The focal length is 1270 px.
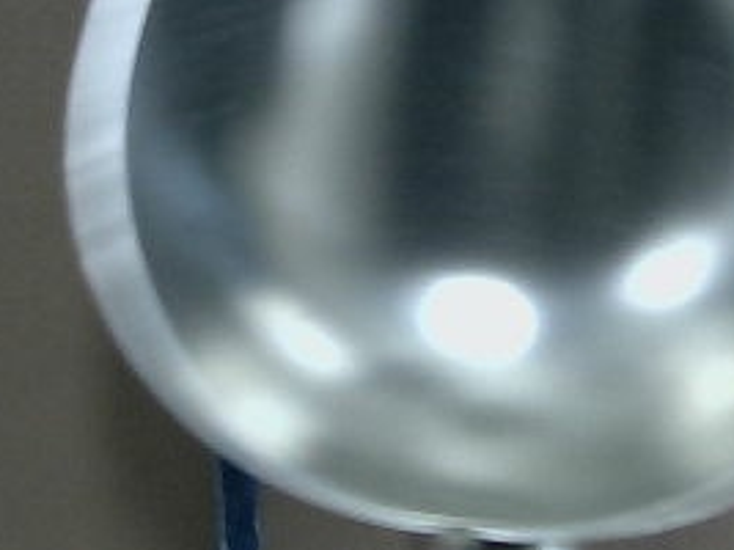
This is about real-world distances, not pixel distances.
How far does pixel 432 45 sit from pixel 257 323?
4.1 cm

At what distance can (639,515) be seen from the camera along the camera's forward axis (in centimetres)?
16.5

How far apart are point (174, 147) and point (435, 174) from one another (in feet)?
0.108

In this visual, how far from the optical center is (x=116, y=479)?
0.607 feet

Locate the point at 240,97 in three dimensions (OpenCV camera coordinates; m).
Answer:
(-0.016, -0.022, 0.158)

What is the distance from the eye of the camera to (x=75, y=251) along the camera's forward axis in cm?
18.4

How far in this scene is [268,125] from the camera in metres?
0.158

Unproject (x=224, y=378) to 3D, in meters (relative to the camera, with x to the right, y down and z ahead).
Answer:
(-0.018, 0.013, 0.159)

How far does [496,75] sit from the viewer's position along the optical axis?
16.0 centimetres

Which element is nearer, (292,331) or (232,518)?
(292,331)

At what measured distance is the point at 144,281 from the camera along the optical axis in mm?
163

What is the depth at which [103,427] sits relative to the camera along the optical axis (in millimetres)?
185

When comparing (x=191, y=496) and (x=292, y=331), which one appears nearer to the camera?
(x=292, y=331)

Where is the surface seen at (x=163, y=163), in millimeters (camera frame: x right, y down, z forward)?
(-25, -14, 159)

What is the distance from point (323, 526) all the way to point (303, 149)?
0.192 ft

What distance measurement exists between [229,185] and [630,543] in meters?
0.080

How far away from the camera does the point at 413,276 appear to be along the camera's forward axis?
0.156m

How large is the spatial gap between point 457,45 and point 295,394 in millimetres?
48

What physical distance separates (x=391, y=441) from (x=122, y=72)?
5.9 cm

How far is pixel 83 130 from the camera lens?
0.178 meters
